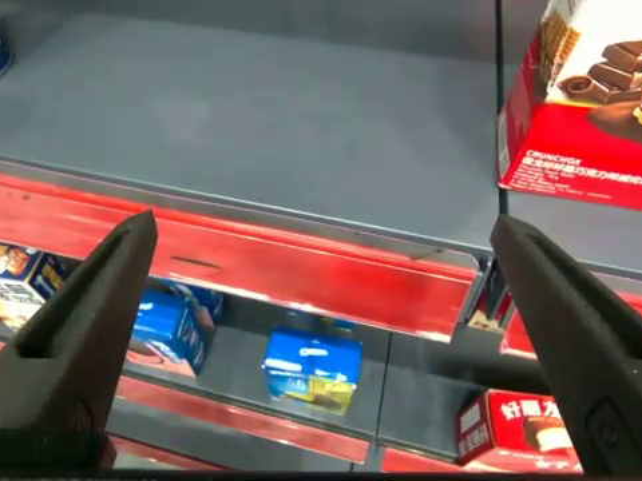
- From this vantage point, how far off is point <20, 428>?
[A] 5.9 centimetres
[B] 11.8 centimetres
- A
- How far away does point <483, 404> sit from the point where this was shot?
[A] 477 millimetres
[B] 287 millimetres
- A
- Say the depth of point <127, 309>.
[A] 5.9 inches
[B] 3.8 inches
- B
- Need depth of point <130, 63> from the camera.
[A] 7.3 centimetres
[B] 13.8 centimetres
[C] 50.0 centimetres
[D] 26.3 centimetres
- D
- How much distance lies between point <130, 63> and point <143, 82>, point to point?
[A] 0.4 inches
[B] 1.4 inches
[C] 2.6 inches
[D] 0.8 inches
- D
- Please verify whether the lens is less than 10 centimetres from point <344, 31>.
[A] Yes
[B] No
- B
